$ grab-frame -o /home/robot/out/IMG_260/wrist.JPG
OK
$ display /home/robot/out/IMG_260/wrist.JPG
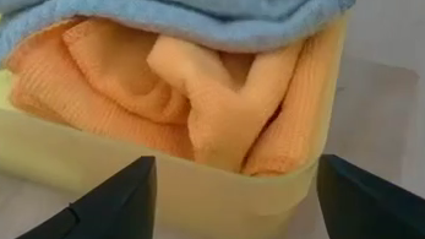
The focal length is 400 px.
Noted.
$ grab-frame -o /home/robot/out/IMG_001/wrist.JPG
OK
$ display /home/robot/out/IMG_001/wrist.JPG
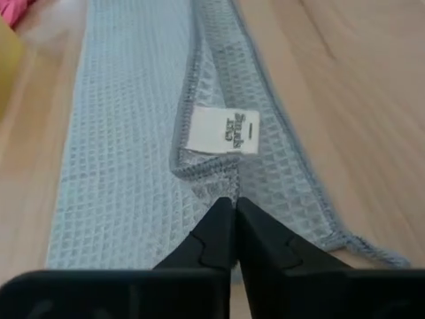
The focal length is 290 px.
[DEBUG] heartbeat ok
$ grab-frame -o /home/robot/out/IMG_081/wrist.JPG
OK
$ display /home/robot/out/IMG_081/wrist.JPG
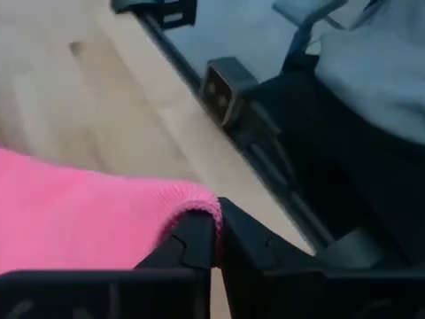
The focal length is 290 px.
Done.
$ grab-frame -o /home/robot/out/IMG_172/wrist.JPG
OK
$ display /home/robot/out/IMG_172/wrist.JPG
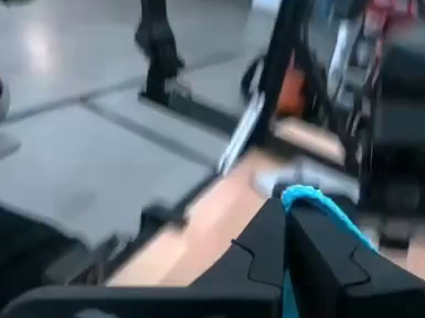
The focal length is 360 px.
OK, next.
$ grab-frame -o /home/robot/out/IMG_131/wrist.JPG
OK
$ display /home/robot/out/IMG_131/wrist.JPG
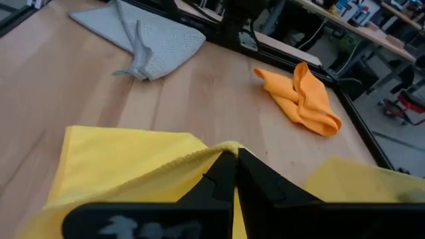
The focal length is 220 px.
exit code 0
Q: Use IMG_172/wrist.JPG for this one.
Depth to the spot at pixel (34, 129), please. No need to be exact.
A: around 2.06 meters
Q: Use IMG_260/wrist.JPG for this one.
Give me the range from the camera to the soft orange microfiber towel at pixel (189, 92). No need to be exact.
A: around 0.14 meters
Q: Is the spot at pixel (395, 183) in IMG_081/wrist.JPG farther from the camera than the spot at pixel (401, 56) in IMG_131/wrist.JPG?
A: no
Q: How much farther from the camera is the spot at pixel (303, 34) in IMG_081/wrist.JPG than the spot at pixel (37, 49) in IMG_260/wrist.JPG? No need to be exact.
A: 0.48 meters
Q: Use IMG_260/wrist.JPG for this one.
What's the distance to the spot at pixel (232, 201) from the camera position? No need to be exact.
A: around 0.13 meters
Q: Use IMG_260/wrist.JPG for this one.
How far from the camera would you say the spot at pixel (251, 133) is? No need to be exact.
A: around 0.14 meters
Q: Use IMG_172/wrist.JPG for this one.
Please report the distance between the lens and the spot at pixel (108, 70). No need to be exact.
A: around 2.82 meters
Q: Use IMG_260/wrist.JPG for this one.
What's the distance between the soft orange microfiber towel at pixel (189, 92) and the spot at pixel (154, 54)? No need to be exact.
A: around 0.02 meters
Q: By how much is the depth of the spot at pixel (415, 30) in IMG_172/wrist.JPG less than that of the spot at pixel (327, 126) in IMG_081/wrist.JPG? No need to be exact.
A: 0.27 meters
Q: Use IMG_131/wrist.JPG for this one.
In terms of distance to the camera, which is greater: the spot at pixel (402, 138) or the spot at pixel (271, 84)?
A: the spot at pixel (402, 138)
